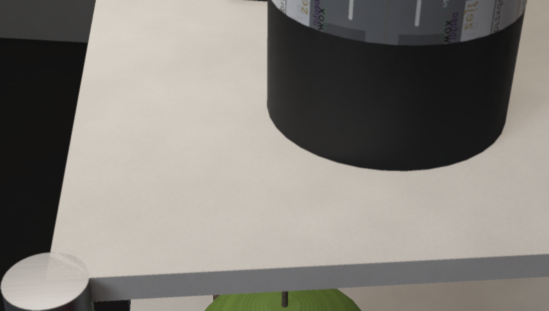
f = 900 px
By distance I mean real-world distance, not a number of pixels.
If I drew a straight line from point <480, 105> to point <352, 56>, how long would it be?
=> Roughly 0.042 m.
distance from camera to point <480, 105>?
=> Roughly 0.256 m.
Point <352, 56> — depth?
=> Roughly 0.242 m.
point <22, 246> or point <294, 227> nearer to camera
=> Point <294, 227>.
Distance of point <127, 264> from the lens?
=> Roughly 0.224 m.
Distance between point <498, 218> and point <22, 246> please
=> Roughly 2.108 m.
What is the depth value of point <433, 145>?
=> Roughly 0.255 m.
